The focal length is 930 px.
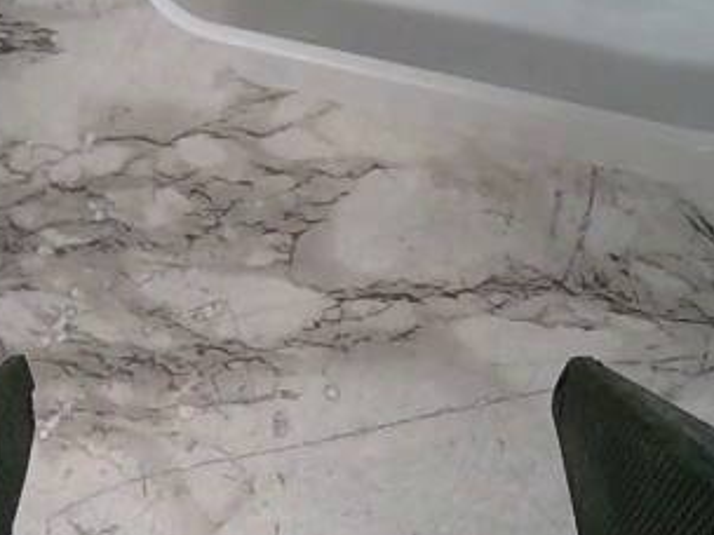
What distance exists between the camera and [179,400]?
0.338 metres

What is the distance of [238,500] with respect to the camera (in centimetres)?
32.5

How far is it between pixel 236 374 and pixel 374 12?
0.150 m

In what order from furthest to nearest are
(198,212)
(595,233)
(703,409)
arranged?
(198,212)
(595,233)
(703,409)

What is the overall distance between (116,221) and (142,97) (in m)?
0.053

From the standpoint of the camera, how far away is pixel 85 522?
13.07 inches

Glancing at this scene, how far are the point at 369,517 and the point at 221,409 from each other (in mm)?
66

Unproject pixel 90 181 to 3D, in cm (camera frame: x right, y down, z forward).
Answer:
(-10.7, -3.4, 36.6)

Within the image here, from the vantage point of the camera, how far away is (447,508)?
0.313 metres

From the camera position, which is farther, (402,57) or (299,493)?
(402,57)

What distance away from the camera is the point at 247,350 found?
0.338m

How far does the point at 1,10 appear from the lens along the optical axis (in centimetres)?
39.5

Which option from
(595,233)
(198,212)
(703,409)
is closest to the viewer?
(703,409)

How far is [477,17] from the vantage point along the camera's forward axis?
0.354 meters

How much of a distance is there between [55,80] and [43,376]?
12.5cm

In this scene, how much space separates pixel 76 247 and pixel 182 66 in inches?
3.33

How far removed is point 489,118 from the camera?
0.321 m

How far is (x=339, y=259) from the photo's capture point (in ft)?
1.120

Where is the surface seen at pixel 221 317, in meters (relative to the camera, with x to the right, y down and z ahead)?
(-0.051, 0.019, 0.343)

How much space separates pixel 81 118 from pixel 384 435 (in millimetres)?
179

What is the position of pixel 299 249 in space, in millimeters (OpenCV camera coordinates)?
(-22, -7, 345)

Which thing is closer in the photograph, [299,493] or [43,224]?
[299,493]

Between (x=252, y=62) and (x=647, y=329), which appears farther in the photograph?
(x=252, y=62)
